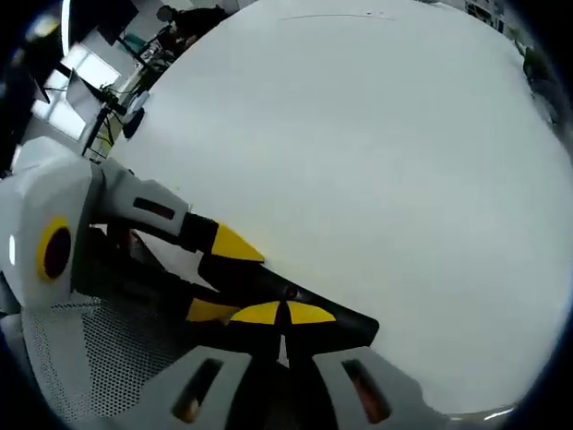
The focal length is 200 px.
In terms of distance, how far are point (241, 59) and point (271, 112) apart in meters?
0.206

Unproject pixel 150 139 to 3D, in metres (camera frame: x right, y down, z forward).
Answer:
(-0.274, -0.153, 0.303)

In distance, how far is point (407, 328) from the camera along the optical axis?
103mm

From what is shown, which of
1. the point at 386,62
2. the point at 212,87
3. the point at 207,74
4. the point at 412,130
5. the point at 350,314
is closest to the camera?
the point at 350,314

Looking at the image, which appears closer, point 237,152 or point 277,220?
point 277,220

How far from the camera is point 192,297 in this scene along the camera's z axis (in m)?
0.110

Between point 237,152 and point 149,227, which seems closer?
point 149,227

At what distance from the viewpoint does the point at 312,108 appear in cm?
18.1

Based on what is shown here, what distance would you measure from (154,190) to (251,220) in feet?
0.301

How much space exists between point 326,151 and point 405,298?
13.5 cm

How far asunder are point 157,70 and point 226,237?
2572mm

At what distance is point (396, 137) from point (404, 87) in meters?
0.081

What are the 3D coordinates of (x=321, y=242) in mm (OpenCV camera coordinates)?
(26, 20, 144)

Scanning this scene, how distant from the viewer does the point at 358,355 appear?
0.051m

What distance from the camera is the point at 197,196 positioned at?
201 mm

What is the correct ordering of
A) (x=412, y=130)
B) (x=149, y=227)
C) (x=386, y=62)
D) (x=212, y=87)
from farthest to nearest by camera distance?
(x=212, y=87) → (x=386, y=62) → (x=412, y=130) → (x=149, y=227)

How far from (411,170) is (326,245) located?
0.095 m

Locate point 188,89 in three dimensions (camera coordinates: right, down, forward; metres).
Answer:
(-0.204, -0.263, 0.310)

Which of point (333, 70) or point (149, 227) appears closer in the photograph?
point (149, 227)

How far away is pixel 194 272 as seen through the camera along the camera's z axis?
0.569 feet

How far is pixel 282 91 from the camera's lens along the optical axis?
20.4 centimetres

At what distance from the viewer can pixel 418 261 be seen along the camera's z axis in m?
0.114

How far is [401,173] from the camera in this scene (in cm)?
13.5
